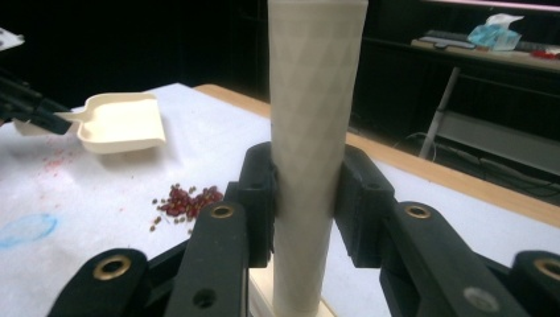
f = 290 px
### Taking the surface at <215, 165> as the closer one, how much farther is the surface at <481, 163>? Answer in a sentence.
Along the optical axis, the surface at <481, 163> lies beyond the surface at <215, 165> by 1.31 m.

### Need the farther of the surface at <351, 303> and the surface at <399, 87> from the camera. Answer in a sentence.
Of the surface at <351, 303> and the surface at <399, 87>, the camera is farther from the surface at <399, 87>.

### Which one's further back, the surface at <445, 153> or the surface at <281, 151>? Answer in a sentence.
Given the surface at <445, 153> and the surface at <281, 151>, the farther one from the lens is the surface at <445, 153>.

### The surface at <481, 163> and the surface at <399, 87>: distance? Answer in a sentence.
The Euclidean distance from the surface at <481, 163> to the surface at <399, 87> measures 0.68 m.

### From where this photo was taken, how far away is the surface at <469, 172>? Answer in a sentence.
The estimated depth of the surface at <469, 172> from the camera is 1.65 m.

